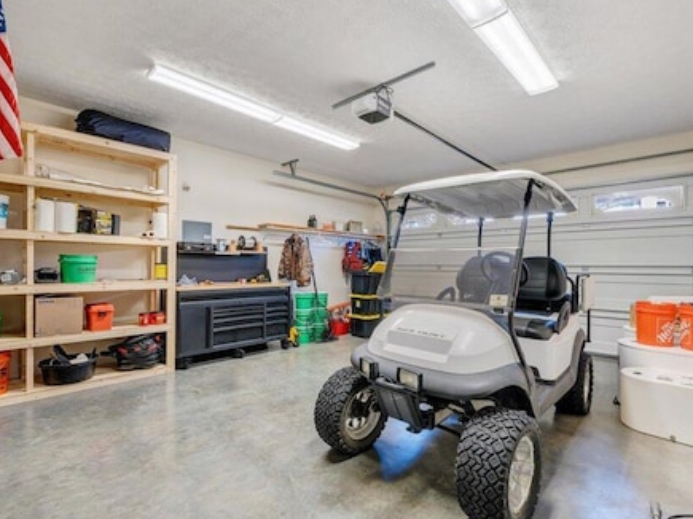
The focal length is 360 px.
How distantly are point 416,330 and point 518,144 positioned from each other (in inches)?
183

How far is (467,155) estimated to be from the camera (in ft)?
20.2

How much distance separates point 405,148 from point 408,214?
3.42m

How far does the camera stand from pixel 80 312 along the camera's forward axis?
4.51 meters

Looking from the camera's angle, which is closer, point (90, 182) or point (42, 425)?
point (42, 425)

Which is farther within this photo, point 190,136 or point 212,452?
point 190,136

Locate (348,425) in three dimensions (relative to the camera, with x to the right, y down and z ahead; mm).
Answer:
(33, 1176, 2548)

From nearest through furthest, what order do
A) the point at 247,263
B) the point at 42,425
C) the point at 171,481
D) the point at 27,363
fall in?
the point at 171,481, the point at 42,425, the point at 27,363, the point at 247,263

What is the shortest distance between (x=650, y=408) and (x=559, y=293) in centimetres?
117

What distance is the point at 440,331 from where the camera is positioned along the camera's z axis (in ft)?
7.06

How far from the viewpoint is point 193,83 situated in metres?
3.98

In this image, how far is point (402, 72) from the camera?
3631mm

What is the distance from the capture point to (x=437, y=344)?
6.90ft

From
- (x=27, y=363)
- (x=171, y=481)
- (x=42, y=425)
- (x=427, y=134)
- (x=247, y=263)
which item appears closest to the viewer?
(x=171, y=481)

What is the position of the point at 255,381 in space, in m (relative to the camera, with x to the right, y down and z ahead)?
(-1.05, 1.47, 4.48)

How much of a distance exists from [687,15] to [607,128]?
2.42 meters

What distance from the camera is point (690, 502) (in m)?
1.91

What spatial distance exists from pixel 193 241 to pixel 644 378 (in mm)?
5853

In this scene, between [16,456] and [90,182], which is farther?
[90,182]

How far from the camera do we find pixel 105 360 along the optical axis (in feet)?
17.1

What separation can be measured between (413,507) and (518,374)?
973mm

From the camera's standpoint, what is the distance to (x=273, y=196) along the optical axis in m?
7.03

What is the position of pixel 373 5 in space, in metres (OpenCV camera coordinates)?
(0.23, -1.87, 2.73)
